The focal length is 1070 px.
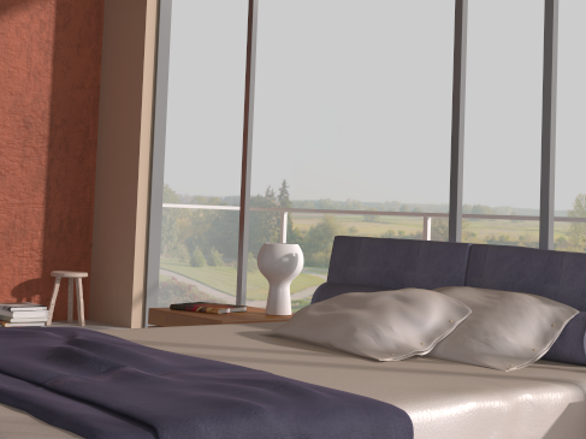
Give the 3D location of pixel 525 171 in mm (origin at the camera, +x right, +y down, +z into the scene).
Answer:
(5213, -1082, 23835)

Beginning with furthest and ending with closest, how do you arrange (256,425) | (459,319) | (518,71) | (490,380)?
(518,71) → (459,319) → (490,380) → (256,425)

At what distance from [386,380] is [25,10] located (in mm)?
4769

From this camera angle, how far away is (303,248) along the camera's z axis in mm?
23912

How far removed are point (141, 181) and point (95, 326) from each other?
99cm

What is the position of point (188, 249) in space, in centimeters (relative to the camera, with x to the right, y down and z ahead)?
(-233, 66, 2394)

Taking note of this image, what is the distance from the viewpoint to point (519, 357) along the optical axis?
11.7 ft

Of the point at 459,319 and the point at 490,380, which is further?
the point at 459,319

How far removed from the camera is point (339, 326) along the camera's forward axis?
3866mm

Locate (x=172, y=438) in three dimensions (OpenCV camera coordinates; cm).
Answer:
(-26, 47, 235)

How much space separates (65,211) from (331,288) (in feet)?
10.3

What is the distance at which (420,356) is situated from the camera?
377 cm

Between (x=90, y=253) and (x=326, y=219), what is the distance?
16.6 m

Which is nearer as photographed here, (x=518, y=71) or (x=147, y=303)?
(x=147, y=303)

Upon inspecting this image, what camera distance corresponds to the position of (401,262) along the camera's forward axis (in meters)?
4.60

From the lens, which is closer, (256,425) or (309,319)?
(256,425)

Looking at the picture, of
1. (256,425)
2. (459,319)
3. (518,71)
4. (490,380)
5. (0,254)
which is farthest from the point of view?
(518,71)

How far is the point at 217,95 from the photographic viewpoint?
942 inches

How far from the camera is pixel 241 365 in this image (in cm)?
342

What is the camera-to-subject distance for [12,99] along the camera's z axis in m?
7.03

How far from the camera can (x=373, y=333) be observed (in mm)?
3764

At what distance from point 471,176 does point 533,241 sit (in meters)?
2.01

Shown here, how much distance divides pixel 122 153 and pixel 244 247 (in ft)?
4.46
